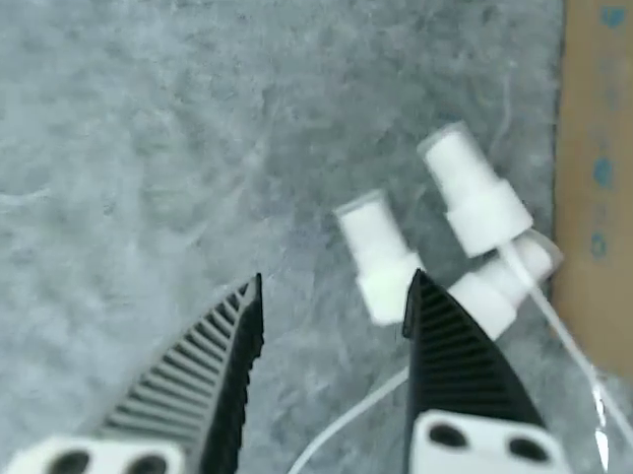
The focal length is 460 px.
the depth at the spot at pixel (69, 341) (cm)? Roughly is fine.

It's roughly 17 cm from the lens.

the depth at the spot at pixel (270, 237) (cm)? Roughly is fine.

It's roughly 17 cm from the lens.

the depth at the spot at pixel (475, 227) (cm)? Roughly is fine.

It's roughly 15 cm from the lens.

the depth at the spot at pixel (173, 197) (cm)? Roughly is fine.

It's roughly 17 cm from the lens.

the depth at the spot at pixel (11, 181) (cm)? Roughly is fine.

It's roughly 17 cm from the lens.

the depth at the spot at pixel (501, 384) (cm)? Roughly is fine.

It's roughly 10 cm from the lens.

